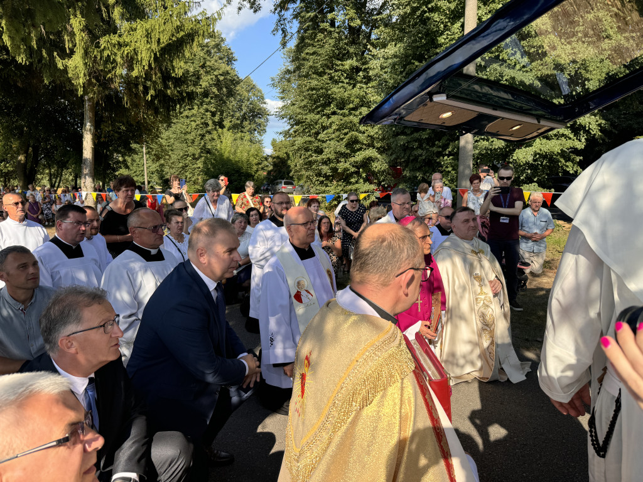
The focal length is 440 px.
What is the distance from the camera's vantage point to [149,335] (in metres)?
2.86

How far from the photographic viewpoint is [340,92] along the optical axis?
69.3ft

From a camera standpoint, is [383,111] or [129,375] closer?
[129,375]

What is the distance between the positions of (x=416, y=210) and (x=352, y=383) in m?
9.24

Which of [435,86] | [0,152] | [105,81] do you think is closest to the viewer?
[435,86]

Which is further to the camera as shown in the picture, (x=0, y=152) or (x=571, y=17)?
(x=0, y=152)

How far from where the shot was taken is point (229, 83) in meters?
42.1

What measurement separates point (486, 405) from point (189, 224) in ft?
18.6

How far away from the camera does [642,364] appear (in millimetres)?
919

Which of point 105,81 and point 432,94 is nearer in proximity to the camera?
point 432,94

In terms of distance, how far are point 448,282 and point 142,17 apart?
1168 centimetres

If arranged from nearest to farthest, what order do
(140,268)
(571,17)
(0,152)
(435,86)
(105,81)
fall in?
(571,17)
(435,86)
(140,268)
(105,81)
(0,152)

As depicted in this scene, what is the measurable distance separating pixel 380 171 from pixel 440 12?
25.8 ft

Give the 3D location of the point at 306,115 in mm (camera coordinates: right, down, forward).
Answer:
(-756, -6418, 22438)

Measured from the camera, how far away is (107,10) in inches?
669

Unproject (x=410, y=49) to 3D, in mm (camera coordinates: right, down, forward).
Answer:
(3255, -6955, 15930)

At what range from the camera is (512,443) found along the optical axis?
12.2 ft

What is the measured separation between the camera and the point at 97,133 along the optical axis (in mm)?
21531

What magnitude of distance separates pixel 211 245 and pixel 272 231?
3136mm

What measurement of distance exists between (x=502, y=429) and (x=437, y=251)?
1.98 meters

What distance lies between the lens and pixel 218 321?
3139 mm

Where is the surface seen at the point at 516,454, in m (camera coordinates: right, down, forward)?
(1.59, 1.74, 3.57)

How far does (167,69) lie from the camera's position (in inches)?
710
